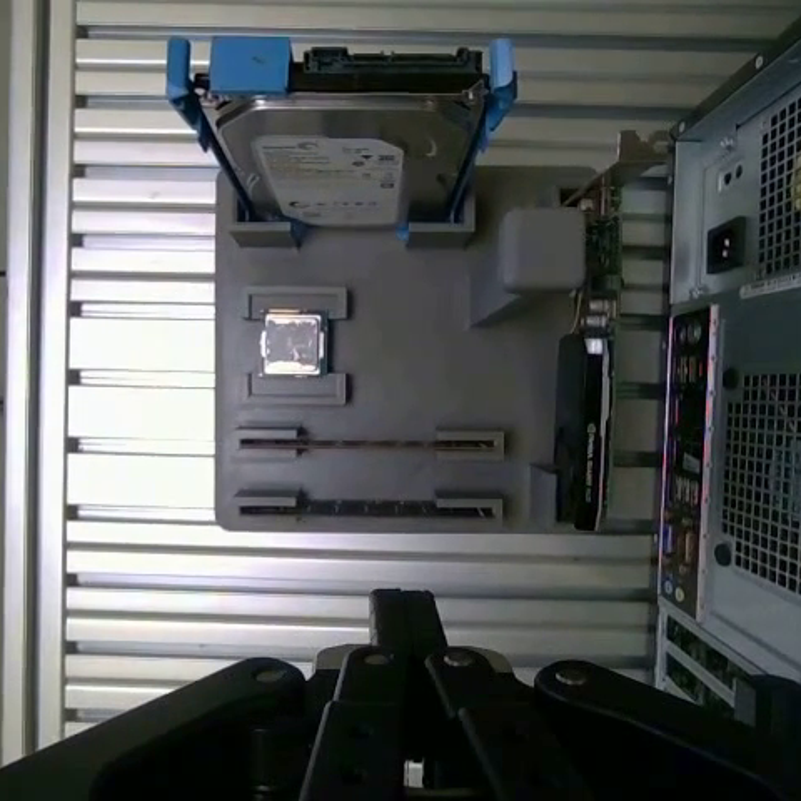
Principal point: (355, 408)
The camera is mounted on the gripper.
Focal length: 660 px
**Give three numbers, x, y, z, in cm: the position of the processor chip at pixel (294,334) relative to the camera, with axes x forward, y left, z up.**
35.8, 3.3, 3.9

